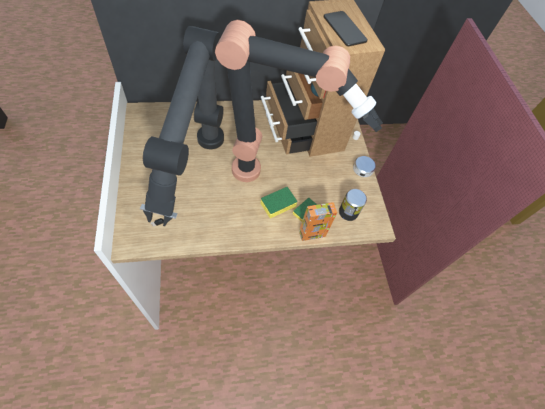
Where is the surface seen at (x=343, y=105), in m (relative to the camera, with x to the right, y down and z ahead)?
(0.247, -0.341, 1.295)

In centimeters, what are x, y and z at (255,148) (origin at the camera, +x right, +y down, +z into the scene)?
(-5.9, -19.0, 126.3)

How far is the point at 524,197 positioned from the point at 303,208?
71.8 cm

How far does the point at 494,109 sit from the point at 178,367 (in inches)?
71.71

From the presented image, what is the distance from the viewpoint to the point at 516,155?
4.037 feet

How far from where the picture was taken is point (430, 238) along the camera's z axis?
5.783 feet

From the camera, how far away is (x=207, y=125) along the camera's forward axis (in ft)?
4.520

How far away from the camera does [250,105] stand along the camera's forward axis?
112.9 cm

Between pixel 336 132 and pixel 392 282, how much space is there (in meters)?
1.165

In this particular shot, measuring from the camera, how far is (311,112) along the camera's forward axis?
1.313 metres

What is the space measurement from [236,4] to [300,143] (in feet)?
1.762

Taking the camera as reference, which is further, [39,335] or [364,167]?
[39,335]

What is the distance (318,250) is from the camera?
232.3 centimetres

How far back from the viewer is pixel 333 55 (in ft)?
3.335

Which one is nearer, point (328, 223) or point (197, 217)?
point (328, 223)

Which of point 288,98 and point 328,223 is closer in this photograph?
point 328,223

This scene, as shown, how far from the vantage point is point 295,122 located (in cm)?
144.6
